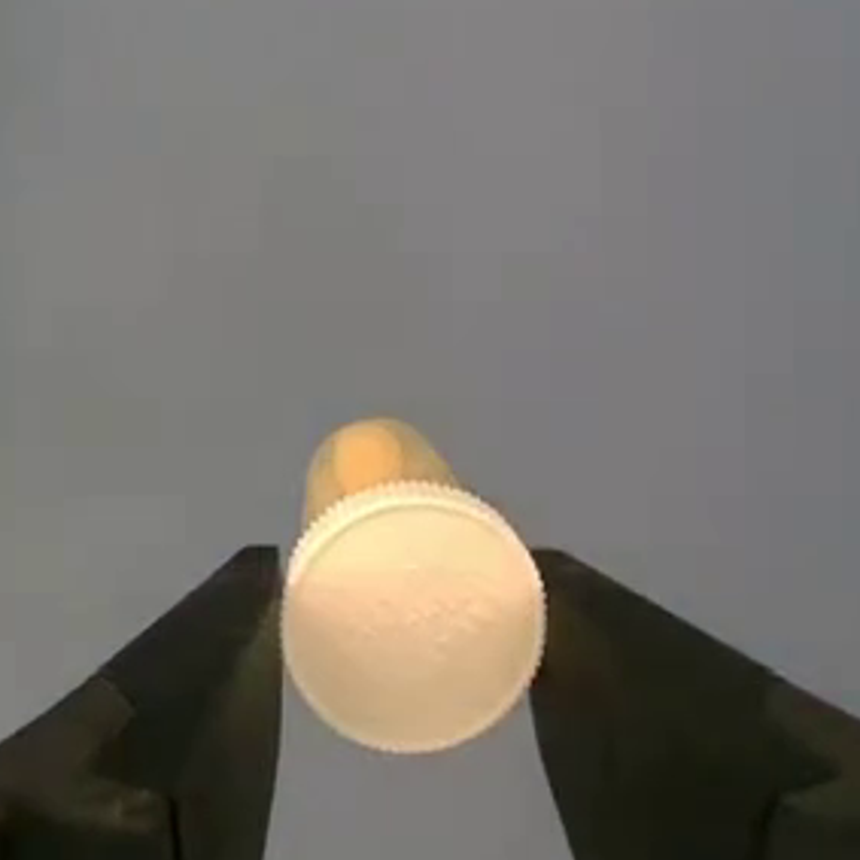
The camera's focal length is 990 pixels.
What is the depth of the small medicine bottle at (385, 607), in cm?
9.8
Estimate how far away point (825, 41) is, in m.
0.256
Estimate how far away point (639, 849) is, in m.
0.076
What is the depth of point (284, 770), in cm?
30.7
